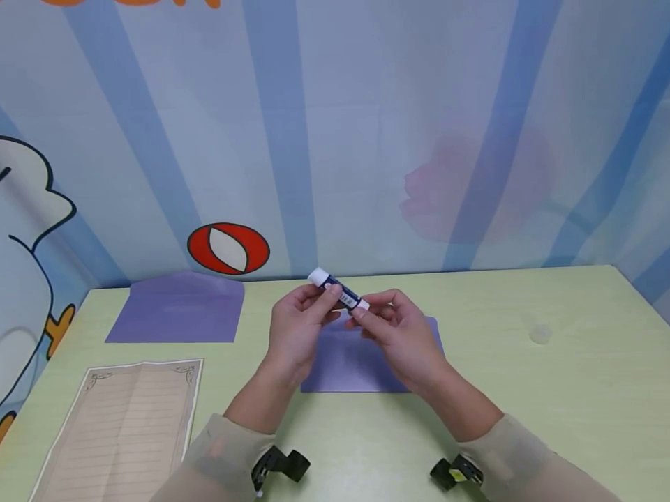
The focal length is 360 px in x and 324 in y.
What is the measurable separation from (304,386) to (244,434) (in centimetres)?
17.4

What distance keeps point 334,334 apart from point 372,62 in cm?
43.1

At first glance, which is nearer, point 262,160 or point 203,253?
point 262,160

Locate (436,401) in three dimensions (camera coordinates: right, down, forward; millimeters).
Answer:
(115, 189, 416)

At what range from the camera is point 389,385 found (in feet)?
1.718

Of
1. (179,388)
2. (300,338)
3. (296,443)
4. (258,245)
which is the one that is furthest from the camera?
(258,245)

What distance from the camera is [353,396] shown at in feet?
1.690

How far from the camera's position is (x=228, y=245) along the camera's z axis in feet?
2.047

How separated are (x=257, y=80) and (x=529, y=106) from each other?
1.107ft

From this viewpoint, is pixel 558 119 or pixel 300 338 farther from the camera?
pixel 558 119

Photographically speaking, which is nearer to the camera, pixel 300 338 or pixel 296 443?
pixel 300 338

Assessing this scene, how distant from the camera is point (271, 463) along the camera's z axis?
374 mm

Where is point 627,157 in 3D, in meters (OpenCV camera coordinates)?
(0.412, -0.146, 0.528)

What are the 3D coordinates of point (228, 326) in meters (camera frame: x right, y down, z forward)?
(-0.183, 0.142, 0.611)

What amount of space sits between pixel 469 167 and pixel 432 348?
0.283 metres

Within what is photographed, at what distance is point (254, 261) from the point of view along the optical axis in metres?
0.660

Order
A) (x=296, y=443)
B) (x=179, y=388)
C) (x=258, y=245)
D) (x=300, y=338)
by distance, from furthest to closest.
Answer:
1. (x=258, y=245)
2. (x=179, y=388)
3. (x=296, y=443)
4. (x=300, y=338)

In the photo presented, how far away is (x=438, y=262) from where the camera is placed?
68.6 centimetres

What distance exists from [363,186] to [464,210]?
0.559 ft

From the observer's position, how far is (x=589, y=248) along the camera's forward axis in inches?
26.58

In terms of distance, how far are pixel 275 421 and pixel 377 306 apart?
7.98 inches

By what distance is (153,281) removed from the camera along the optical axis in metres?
0.651

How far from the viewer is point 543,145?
504 millimetres
